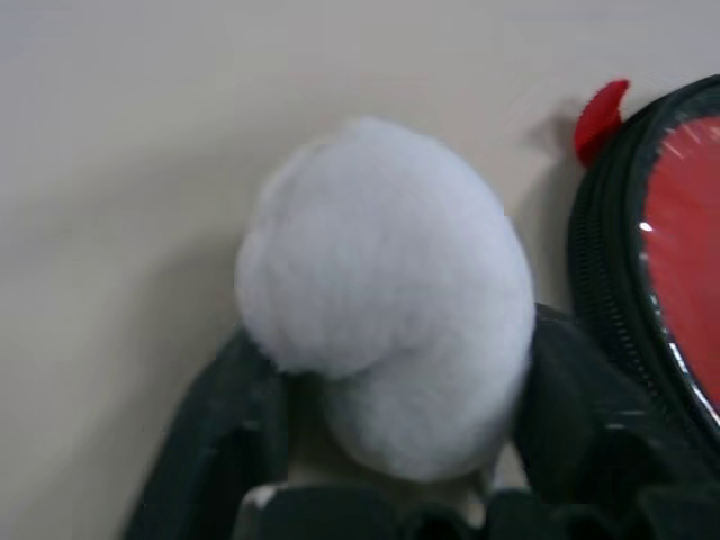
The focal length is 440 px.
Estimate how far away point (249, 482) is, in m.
0.065
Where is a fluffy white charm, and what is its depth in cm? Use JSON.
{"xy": [383, 282], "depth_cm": 6.5}
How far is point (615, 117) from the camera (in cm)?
13.7
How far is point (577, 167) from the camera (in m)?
0.142
